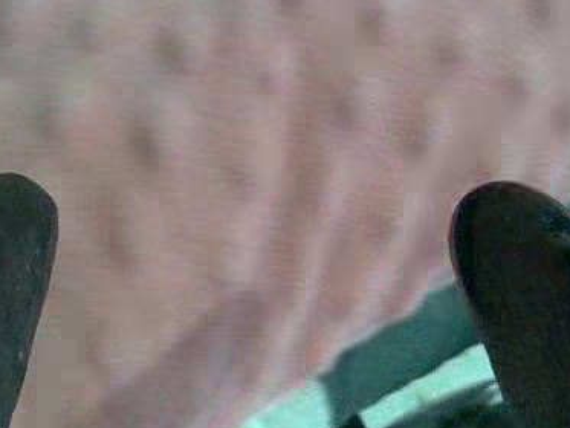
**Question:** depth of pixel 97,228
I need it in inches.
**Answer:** Approximately 4.8 inches

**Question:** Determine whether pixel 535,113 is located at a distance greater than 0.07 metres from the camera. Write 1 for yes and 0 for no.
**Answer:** 1

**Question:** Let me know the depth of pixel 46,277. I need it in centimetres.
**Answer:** Approximately 9.4 centimetres

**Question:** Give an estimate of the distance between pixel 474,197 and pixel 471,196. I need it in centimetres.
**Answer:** Approximately 0.1 centimetres

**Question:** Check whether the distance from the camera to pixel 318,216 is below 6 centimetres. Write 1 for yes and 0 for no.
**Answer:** 0

